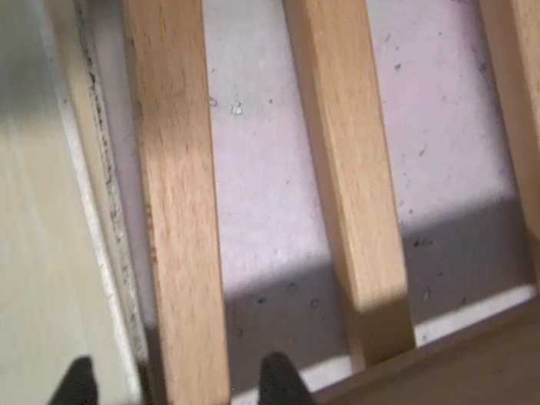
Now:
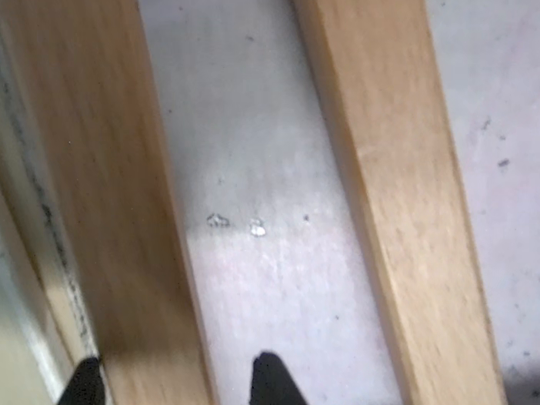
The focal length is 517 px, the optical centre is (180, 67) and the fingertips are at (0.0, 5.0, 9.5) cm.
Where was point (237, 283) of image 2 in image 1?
[221, 153]
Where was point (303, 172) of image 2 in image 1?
[271, 66]
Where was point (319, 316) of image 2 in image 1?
[276, 181]
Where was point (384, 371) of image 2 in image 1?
[318, 226]
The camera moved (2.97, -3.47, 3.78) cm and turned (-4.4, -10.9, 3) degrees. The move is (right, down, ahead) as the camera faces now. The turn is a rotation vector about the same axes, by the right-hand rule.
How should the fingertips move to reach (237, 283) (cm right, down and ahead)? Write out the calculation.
Match in image 1: (221, 153)
Lens distortion: small
With the camera's turn undone = (221, 153) rotated by (4.4, 10.9, -3) degrees = (325, 110)
Disparity in y = 110 - 283 = -173 px
Pixels from centre = 110 - 67 = 43 px
Depth = (focal length * move down - pixels from centre * move ahead) / disparity = (517 * (-3.47) - 43 * 3.78) / (-173) = (-1793.99 - 162.54) / (-173) = -1956.53 / (-173) = 11.3 cm
Right of the camera ≈ 1.3 cm
Down from the camera ≈ 4.4 cm
From the fingertips = (right, down, depth) - fingertips = (1.3, 4.4, 11.3) - (0.0, 5.0, 9.5) = (1.3, -0.6, 1.8) cm
Between the fingers? no
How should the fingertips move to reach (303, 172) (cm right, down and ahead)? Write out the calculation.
Match in image 1: (271, 66)
Lens distortion: small
With the camera's turn undone = (271, 66) rotated by (4.4, 10.9, -3) degrees = (377, 17)
Disparity in y = 17 - 172 = -155 px
Pixels from centre = 17 - 67 = -50 px
Depth = (focal length * move down - pixels from centre * move ahead) / disparity = (517 * (-3.47) - (-50) * 3.78) / (-155) = (-1793.99 - (-189)) / (-155) = -1604.99 / (-155) = 10.4 cm
Right of the camera ≈ 2.5 cm
Down from the camera ≈ 1.9 cm
From the fingertips = (right, down, depth) - fingertips = (2.5, 1.9, 10.4) - (0.0, 5.0, 9.5) = (2.5, -3.1, 0.9) cm
Between the fingers? no
